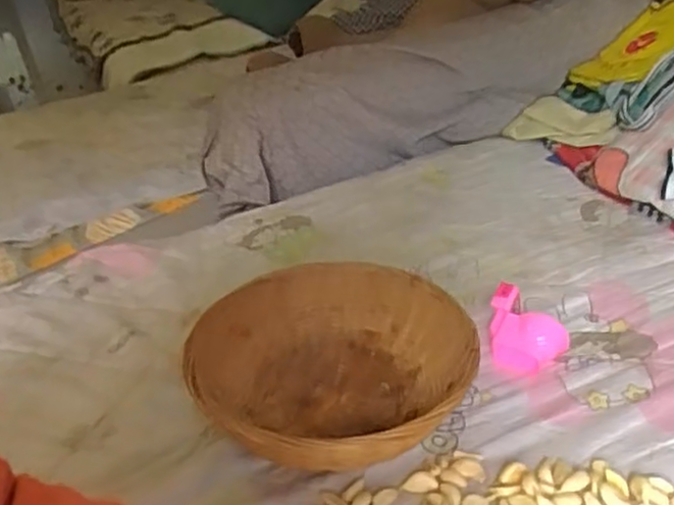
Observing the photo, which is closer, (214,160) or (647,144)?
(647,144)

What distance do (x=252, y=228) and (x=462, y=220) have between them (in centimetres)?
27.8

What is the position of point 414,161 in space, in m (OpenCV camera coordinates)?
(0.118, -0.139, 1.101)

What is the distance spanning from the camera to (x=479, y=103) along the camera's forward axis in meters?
1.142

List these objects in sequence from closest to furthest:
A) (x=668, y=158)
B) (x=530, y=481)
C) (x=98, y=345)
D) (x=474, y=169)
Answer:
(x=530, y=481)
(x=98, y=345)
(x=668, y=158)
(x=474, y=169)

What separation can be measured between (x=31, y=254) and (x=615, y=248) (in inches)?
32.52

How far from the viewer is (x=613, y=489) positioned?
54.0cm

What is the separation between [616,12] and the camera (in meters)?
1.214

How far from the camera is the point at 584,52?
3.952ft

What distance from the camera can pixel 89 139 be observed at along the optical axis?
1.377m

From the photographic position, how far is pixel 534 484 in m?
0.550

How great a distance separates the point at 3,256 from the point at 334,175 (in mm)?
506

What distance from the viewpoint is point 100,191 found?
119.6cm

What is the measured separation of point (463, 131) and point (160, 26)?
4.504 ft

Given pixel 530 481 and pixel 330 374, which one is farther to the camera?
pixel 330 374

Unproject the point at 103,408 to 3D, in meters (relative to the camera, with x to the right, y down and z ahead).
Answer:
(-0.224, 0.150, 0.692)

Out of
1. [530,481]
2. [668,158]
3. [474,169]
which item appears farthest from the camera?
[474,169]

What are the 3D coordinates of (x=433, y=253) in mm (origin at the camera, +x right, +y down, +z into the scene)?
(113, 1, 839)

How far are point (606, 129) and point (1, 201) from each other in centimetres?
98.4

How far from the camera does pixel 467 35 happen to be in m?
1.147

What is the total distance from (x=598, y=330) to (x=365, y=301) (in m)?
0.232

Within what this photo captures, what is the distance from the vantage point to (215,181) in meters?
1.107
